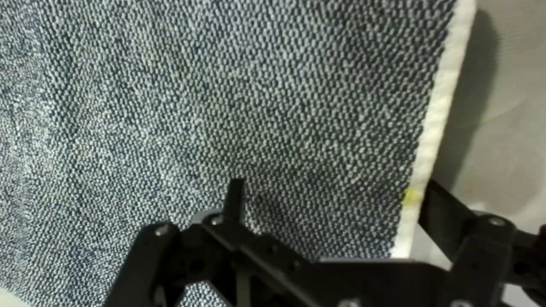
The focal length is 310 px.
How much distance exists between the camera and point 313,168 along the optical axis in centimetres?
15.4

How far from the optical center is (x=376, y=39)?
135mm

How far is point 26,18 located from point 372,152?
20.9 cm

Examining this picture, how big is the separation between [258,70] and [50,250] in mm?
195

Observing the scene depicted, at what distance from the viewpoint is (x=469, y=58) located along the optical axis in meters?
0.140

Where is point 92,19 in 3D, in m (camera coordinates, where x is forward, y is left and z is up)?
(0.172, 0.099, 0.074)

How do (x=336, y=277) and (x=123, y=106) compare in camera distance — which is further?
(x=123, y=106)

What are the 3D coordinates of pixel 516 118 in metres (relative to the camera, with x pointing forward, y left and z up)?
(0.141, -0.109, 0.016)

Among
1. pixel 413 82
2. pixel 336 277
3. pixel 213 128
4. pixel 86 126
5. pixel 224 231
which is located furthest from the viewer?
pixel 86 126

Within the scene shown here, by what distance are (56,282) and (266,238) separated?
0.208 m

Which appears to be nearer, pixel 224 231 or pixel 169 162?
pixel 224 231

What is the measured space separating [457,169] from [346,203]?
5.6cm

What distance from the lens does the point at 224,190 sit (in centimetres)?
16.9

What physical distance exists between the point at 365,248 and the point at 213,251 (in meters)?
0.081

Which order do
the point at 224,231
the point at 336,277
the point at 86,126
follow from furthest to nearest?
the point at 86,126 → the point at 224,231 → the point at 336,277

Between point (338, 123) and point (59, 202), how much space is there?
0.618 ft

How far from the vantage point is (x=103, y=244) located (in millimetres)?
206

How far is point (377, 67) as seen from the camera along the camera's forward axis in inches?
5.40

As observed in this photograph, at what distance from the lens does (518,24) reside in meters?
0.132

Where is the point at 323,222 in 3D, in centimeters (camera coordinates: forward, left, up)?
(15.8, -2.5, -3.4)

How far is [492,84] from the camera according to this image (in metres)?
0.140

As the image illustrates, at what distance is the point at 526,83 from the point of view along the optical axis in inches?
5.38

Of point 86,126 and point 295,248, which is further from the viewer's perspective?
point 86,126
